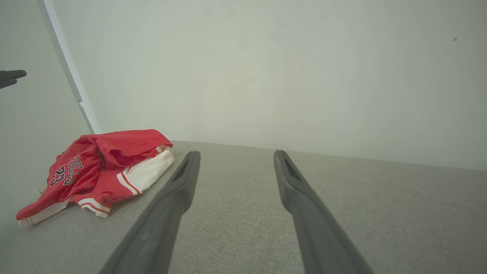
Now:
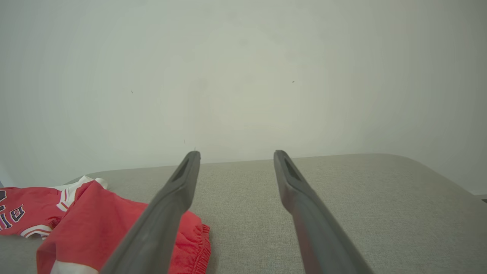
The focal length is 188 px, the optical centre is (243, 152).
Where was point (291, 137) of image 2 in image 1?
[430, 130]
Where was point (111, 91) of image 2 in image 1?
[190, 52]
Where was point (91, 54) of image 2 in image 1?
[172, 8]
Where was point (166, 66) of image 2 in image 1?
[253, 17]
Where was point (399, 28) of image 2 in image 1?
out of view
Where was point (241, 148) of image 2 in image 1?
[339, 136]
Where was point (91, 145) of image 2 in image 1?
[167, 113]
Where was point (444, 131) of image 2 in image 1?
out of view
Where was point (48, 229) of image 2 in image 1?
[99, 206]
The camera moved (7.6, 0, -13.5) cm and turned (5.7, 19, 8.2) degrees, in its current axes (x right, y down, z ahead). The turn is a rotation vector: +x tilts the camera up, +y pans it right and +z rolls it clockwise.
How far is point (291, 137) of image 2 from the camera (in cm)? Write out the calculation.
Match in image 1: (430, 130)
Lens distortion: too large to triangulate
Depth by eye ~ 60.0 cm
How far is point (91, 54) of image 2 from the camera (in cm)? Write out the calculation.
Match in image 1: (172, 8)
Lens distortion: too large to triangulate
Depth by eye ~ 61.7 cm
